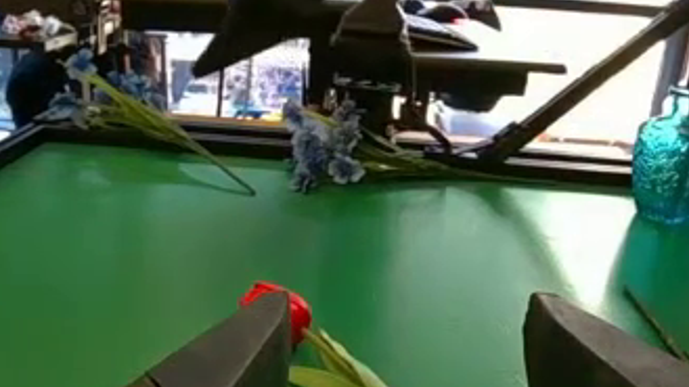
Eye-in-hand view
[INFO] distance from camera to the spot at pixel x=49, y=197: 61.0 cm.
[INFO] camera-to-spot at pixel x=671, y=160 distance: 65.0 cm.
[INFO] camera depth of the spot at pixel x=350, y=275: 51.9 cm.
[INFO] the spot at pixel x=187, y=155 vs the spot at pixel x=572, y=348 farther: The spot at pixel x=187, y=155.
